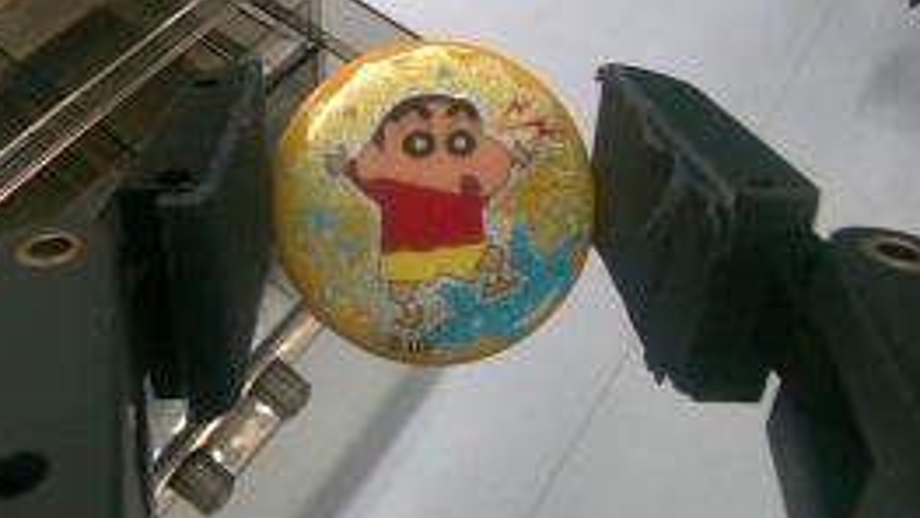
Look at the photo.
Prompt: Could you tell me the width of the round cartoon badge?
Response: about 3.8 cm

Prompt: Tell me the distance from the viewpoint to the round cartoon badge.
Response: about 9.2 cm

